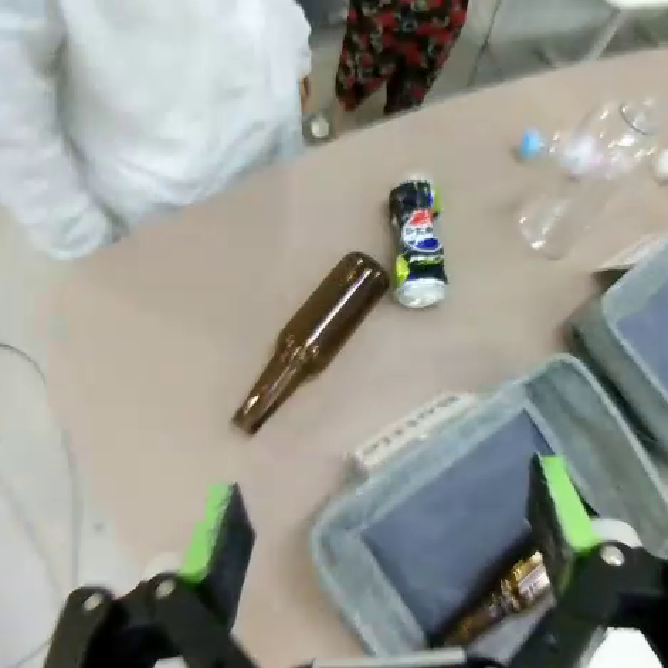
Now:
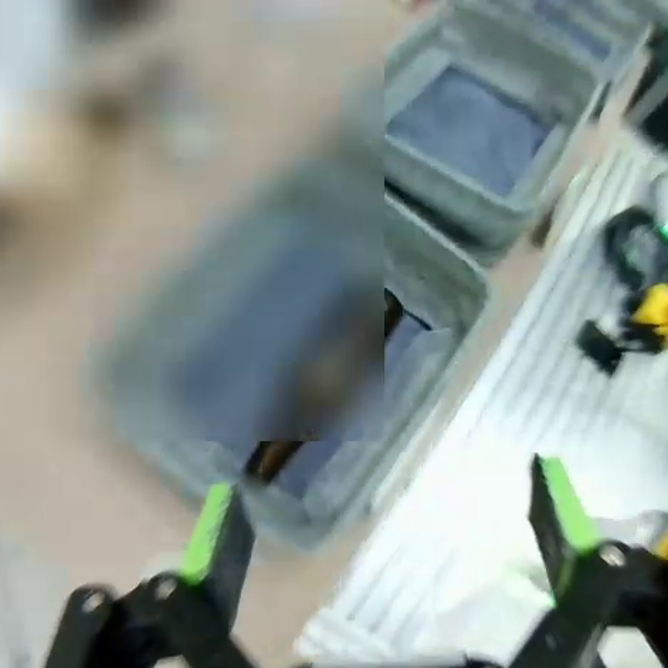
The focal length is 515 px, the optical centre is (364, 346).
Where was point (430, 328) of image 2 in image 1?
hidden
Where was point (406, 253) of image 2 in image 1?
[610, 469]
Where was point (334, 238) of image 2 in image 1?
[549, 433]
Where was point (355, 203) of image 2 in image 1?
[585, 417]
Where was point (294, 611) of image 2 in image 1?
out of view
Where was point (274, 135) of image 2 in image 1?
[517, 302]
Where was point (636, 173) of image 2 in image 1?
out of view
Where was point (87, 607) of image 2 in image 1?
on the gripper
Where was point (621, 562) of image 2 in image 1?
on the gripper
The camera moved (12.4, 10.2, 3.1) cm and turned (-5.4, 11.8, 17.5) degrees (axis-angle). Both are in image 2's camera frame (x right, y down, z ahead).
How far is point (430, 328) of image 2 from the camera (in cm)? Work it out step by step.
In image 1: hidden, so can't triangulate
Depth ≈ 49.1 cm
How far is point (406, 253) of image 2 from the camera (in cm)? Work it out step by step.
In image 1: (610, 469)
Lens distortion: too large to triangulate
Depth ≈ 48.2 cm
